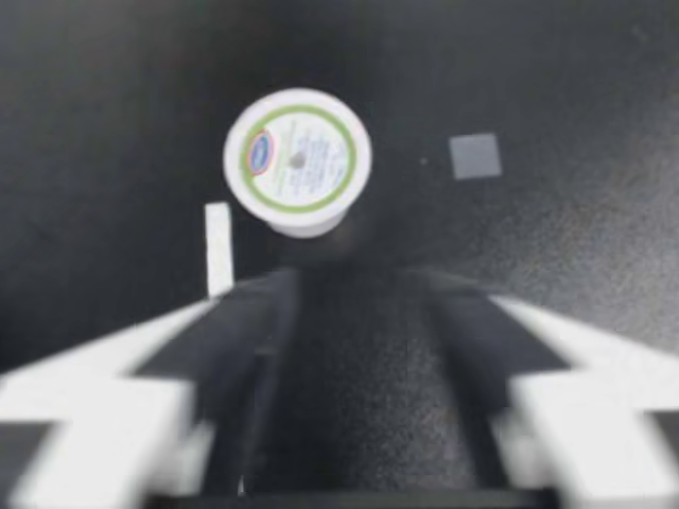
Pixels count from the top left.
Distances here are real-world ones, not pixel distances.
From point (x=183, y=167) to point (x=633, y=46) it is 7.7 inches.
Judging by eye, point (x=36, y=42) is 11.3 inches from the camera.
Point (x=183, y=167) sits 10.7 inches from the camera.
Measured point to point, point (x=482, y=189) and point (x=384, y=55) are 2.8 inches apart.
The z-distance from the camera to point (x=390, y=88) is 11.1 inches.
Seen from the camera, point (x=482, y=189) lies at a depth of 10.6 inches.
